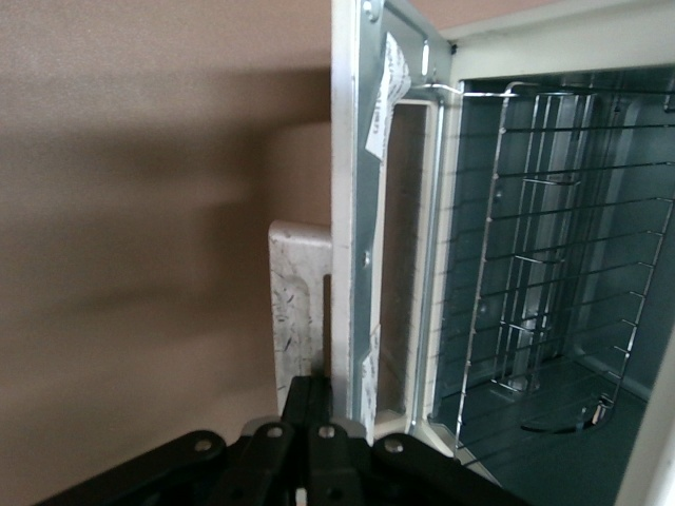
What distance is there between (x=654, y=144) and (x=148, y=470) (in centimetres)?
40.6

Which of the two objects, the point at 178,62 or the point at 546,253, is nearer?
the point at 178,62

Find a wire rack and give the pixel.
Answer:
(559, 242)

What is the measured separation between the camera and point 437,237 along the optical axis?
0.276 meters

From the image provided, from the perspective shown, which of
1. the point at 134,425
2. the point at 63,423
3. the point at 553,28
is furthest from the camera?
the point at 134,425

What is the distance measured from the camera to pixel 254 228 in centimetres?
26.4

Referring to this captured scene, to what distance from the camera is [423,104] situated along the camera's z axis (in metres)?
0.250

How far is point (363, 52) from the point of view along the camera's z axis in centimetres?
11.4

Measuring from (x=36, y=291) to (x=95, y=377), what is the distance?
0.213 ft

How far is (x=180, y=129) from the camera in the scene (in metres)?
0.228

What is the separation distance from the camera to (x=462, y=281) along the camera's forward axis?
30.8 cm

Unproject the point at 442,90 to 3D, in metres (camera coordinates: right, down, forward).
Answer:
(0.057, -0.094, 0.232)

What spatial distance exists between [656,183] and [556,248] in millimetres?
96

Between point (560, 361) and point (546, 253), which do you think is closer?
point (546, 253)

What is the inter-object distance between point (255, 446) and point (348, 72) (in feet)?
0.334

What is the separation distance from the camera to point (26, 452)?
0.248m

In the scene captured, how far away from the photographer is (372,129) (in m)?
0.126

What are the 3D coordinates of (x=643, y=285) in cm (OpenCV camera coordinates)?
(26.8, 2.8, 35.7)

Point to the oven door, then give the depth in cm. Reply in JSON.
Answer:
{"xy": [364, 211], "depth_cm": 12.8}
